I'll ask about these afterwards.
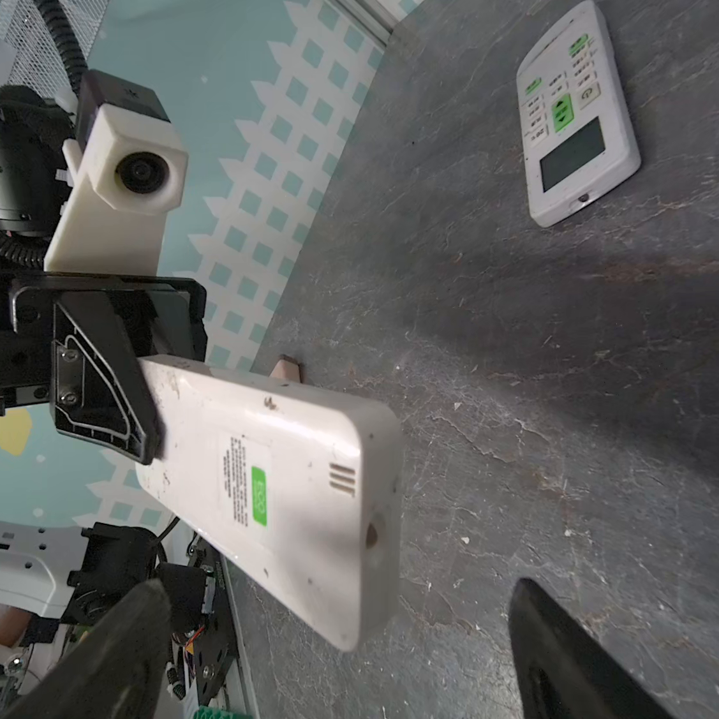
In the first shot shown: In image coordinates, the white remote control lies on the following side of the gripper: right.
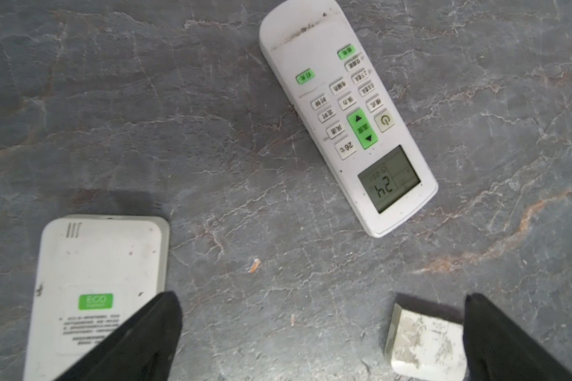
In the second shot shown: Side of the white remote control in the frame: left.
